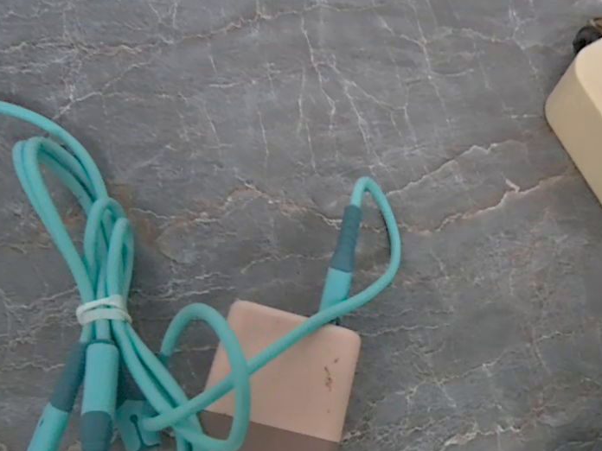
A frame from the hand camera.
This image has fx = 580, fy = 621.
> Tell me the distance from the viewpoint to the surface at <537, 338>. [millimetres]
The depth is 204 millimetres.
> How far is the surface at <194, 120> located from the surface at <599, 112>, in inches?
Roughly 5.9 inches.
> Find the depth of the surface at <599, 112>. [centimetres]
20.6 centimetres from the camera.
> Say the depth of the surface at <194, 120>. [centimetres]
Depth: 23.5 centimetres.
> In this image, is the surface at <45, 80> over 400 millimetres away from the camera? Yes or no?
No.
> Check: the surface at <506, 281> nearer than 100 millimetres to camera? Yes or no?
No.
